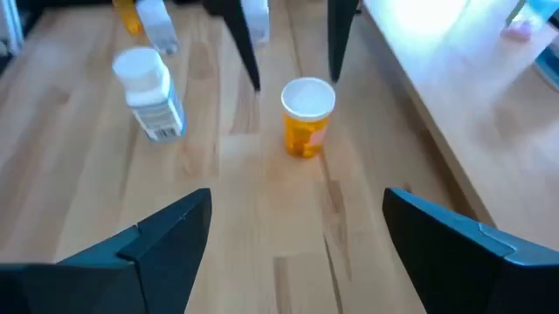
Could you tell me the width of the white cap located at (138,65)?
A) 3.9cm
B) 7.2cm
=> A
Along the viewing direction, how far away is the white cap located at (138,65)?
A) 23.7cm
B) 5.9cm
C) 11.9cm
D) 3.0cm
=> A
